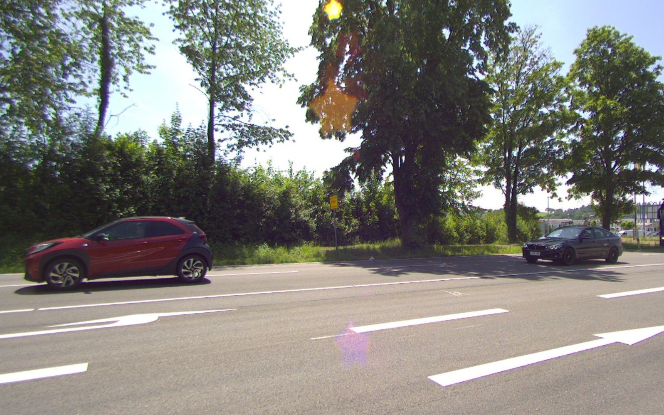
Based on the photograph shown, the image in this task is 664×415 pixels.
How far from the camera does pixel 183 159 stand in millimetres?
22402

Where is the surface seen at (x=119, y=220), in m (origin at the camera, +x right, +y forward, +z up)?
(-9.19, 18.45, -0.55)

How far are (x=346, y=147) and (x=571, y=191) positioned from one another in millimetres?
29719

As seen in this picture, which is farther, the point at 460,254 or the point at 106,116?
the point at 106,116

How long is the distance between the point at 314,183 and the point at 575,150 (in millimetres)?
23325

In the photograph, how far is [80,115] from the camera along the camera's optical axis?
19169 mm

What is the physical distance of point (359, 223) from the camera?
2698 cm

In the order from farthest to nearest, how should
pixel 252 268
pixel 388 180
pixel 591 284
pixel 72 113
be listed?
pixel 388 180, pixel 72 113, pixel 252 268, pixel 591 284

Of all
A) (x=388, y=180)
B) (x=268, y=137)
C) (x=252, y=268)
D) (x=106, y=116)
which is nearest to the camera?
(x=252, y=268)

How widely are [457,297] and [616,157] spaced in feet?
106

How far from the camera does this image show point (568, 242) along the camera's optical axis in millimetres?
15255

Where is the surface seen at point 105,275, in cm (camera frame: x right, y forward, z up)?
(-484, 910, -140)

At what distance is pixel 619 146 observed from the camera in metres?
33.0

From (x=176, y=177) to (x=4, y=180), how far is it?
6.25 metres

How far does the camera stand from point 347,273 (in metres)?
11.4

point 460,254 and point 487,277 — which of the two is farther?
point 460,254

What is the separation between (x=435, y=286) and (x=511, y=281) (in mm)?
2136

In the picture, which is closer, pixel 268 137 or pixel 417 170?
pixel 268 137

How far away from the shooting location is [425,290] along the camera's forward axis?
829 cm

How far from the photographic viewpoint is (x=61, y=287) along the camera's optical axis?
8768 millimetres

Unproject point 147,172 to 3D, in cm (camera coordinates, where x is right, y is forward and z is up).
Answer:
(-835, 1928, 151)

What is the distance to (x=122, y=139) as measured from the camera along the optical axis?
776 inches

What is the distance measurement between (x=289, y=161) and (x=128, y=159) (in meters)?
9.21
